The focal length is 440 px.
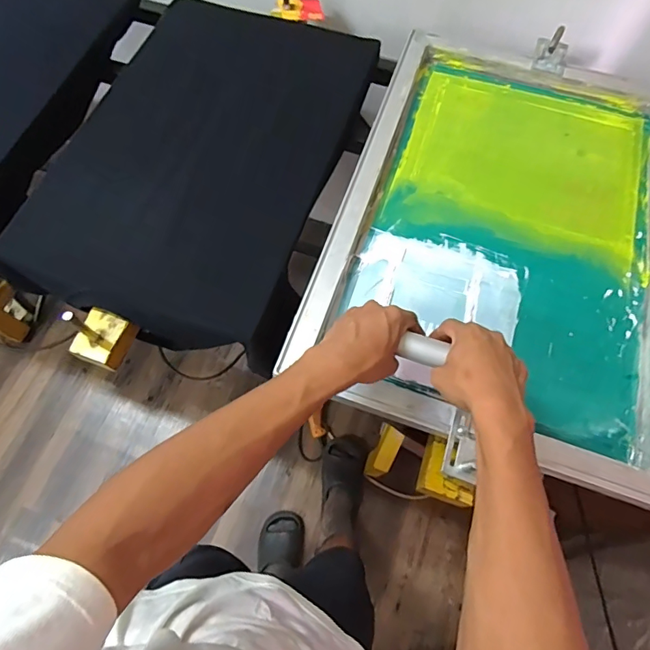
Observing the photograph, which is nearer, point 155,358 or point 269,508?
point 269,508

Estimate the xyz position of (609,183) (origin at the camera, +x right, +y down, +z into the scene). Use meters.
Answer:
(0.433, -0.215, 0.696)

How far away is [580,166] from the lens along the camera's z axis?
27.75 inches

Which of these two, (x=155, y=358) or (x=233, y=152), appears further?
(x=155, y=358)

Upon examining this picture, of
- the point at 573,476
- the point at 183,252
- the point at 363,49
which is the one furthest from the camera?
the point at 363,49

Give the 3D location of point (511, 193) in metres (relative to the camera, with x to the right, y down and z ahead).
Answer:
(0.280, -0.198, 0.681)

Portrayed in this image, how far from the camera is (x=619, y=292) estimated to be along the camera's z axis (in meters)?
0.615

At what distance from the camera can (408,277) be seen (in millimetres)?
615

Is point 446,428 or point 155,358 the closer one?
point 446,428

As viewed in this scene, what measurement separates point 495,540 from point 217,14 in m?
0.956

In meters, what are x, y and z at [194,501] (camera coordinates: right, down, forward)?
(-0.091, 0.123, 0.303)

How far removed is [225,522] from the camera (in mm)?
1249

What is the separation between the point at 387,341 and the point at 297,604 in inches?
15.08

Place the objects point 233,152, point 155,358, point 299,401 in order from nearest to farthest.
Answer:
point 299,401 < point 233,152 < point 155,358

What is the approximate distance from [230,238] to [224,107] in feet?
0.906

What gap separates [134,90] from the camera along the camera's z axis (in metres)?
0.740

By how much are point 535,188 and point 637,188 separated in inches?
6.19

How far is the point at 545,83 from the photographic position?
0.761 m

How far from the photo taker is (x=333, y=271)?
1.913ft

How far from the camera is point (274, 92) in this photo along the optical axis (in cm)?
77.5

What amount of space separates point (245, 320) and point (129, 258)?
0.182 metres

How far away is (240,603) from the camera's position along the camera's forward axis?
50.4 cm

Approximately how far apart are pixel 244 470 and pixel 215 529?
1.061 metres
